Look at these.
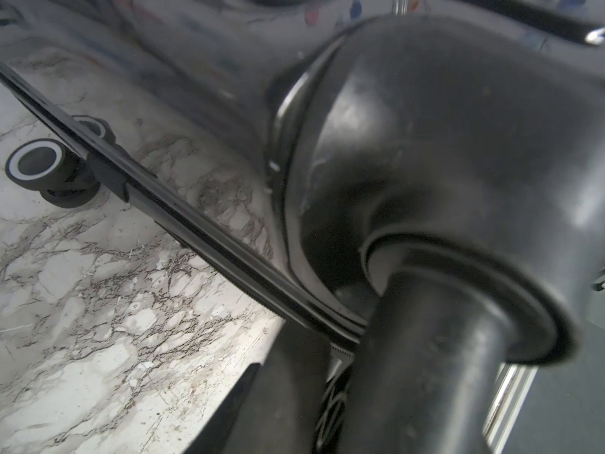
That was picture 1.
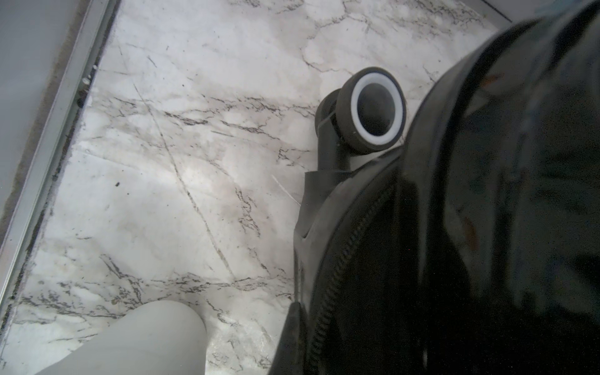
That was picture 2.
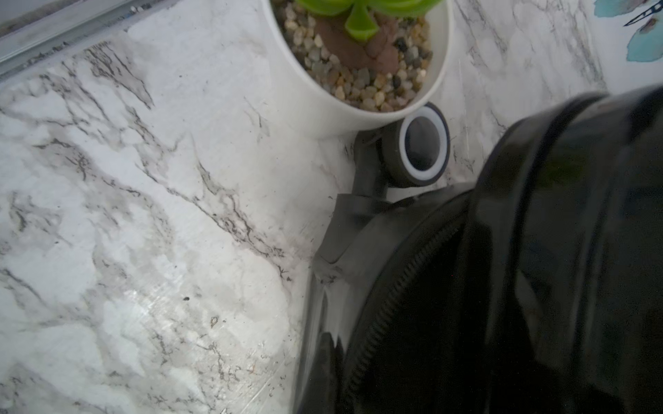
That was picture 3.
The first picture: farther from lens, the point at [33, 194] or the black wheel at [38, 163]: the point at [33, 194]
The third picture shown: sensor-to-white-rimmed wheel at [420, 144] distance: 147 mm
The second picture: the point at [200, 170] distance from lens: 164 mm
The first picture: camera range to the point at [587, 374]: 374 mm
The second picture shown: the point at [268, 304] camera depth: 180 mm
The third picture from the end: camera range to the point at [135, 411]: 283 mm
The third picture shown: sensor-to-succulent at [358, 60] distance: 106 mm
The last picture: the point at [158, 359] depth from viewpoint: 150 mm
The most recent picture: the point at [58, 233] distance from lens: 131 mm
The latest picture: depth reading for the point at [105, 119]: 136 mm
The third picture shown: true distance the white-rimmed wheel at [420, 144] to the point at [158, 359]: 213 mm
